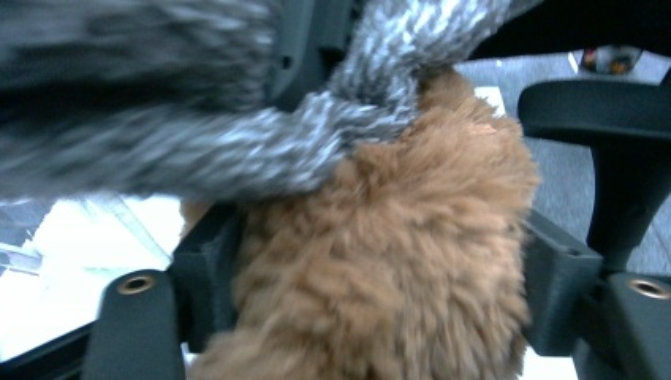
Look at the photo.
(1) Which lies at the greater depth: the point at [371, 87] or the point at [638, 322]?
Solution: the point at [371, 87]
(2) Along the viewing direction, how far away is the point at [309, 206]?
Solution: 7.4 cm
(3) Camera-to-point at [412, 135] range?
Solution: 8.2 cm
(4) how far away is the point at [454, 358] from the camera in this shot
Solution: 6.4 cm
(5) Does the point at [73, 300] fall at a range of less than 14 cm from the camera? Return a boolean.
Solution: false
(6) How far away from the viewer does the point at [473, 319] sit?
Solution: 6.7 cm
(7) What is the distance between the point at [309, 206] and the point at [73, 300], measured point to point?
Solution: 38.8 cm
